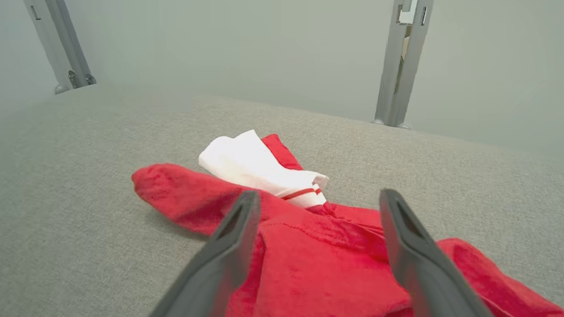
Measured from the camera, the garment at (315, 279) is 7 in away.
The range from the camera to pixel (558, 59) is 21 in.
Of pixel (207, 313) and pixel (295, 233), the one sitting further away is pixel (295, 233).
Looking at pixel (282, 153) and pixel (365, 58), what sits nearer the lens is pixel (282, 153).
